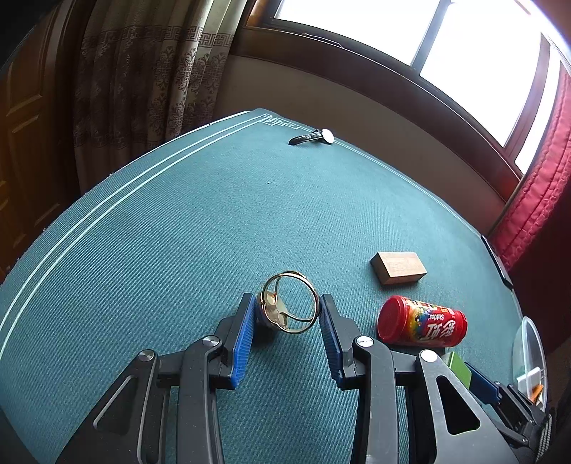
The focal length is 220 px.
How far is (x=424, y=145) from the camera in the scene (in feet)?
1.658

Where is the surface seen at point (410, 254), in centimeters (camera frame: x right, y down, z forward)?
(12.5, 1.3, 19.5)

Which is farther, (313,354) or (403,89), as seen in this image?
(403,89)

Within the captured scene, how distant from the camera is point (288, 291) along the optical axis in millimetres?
145

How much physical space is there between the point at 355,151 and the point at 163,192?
1.229 feet

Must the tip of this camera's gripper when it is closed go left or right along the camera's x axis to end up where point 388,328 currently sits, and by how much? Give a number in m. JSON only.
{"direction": "right", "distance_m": 0.070}

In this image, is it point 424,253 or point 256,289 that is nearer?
point 256,289

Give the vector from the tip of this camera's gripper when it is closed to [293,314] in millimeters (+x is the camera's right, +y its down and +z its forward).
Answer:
(5, 11, 4)

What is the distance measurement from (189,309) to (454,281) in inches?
11.57

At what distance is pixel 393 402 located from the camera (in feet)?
0.148

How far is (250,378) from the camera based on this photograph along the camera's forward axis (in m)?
0.099

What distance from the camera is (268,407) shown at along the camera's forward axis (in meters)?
0.091

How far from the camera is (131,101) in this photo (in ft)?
1.546

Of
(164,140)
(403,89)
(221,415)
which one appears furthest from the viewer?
(164,140)

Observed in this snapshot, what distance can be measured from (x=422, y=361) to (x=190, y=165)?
246 mm

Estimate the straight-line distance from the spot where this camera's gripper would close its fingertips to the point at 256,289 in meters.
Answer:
0.021

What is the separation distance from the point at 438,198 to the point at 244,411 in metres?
0.543

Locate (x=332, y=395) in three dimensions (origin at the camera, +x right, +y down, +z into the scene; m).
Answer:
(0.027, 0.089, 0.104)

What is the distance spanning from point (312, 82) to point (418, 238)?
522mm

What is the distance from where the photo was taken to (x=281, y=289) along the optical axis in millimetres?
144

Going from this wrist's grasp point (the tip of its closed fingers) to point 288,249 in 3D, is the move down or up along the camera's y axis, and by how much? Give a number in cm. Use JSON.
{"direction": "up", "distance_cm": 2.9}

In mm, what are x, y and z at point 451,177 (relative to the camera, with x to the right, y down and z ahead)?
(516, -201, 524)

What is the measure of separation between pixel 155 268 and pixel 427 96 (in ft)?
2.308

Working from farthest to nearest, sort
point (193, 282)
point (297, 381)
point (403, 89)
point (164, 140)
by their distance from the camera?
point (164, 140) > point (403, 89) > point (193, 282) > point (297, 381)

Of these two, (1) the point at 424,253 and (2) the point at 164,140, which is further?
(2) the point at 164,140

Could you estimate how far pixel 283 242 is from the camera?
0.174m

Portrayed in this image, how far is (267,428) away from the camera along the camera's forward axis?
8.2 centimetres
